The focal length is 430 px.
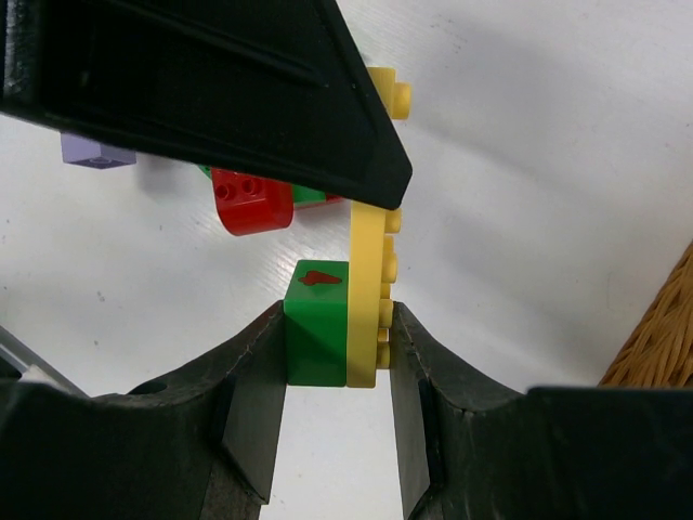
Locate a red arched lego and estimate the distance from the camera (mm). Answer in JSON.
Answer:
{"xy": [251, 200], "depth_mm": 232}

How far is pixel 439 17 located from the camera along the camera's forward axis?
273 mm

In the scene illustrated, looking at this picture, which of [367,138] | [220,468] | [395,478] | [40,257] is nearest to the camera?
[220,468]

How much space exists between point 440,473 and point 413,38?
280 millimetres

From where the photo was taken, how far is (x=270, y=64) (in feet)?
0.283

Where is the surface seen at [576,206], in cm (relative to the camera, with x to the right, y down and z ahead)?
(13.6, -3.1, 25.9)

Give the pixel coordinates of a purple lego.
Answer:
[97, 152]

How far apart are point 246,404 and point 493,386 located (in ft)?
0.157

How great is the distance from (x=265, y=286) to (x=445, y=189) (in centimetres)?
14.6

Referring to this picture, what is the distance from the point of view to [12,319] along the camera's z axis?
380 millimetres

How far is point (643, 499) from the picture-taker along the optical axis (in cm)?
2.9

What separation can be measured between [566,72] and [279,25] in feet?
0.767

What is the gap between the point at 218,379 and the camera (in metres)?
0.079

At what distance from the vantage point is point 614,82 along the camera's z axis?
25.0 centimetres

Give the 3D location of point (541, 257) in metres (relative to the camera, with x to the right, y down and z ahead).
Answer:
(0.117, 0.000, 0.266)

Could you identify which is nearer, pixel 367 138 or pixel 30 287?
pixel 367 138

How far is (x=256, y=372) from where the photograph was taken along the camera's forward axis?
0.094m

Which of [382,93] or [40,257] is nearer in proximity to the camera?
[382,93]

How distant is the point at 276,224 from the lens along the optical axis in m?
0.242
